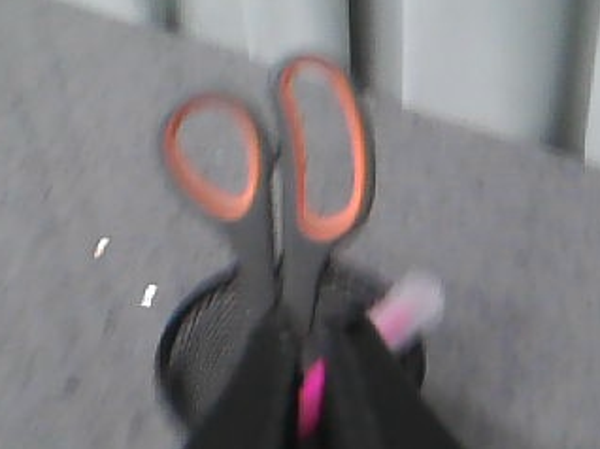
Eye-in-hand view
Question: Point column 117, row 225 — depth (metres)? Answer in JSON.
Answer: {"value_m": 0.50}

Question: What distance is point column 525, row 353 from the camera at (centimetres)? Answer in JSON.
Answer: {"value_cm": 43}

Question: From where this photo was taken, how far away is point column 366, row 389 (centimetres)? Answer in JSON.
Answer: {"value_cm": 9}

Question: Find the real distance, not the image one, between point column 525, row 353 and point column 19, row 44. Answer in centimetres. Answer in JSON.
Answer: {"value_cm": 42}

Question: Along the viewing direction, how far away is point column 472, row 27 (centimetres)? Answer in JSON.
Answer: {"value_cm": 51}

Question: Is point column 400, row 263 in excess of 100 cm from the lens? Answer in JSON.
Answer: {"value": false}

